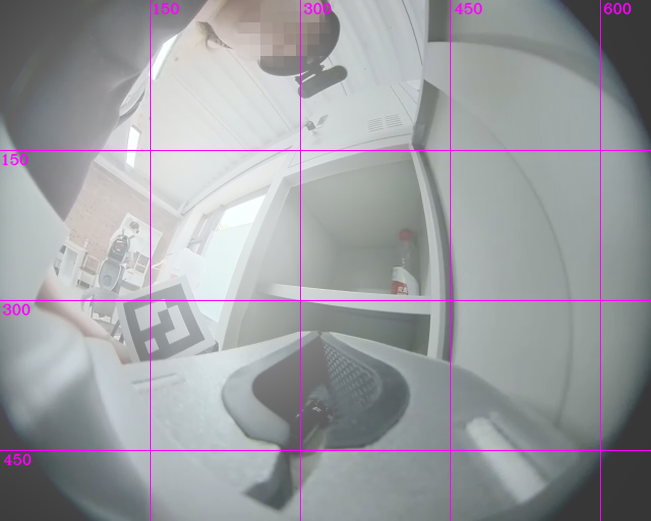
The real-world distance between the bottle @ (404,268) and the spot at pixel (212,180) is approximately 3.433m.
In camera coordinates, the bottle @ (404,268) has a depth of 0.382m.
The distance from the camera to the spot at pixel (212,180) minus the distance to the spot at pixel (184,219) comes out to -0.600m.
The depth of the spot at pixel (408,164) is 0.218m.
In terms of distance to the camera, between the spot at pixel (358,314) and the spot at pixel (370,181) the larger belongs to the spot at pixel (358,314).
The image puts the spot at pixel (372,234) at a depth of 0.478m.
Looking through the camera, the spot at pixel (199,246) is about 2.487m away.
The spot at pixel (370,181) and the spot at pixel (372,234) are 0.222m apart.
